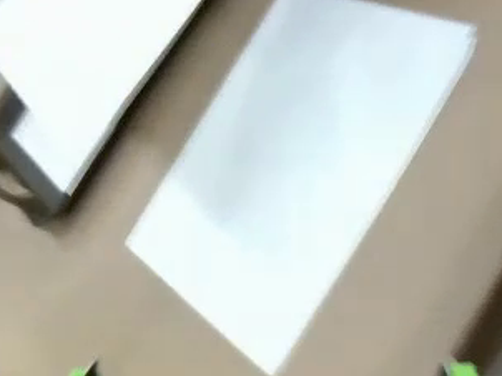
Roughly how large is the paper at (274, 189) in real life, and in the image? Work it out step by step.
True size ≈ 30.2 cm
Endpoints: (200, 311), (387, 7)
Apparent size = √((387 − 200)² + (311 − 7)²) = 357 px
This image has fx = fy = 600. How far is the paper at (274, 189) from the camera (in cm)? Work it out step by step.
Distance = focal length × true size ÷ apparent size = 600 × 30.2 ÷ 357 = 50.8 cm
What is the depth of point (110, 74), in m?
0.350
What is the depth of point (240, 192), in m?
0.503
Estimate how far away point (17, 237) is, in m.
0.677
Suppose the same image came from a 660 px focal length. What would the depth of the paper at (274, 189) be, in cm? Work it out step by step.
Distance = focal length × true size ÷ apparent size = 660 × 30.2 ÷ 357 = 55.8 cm
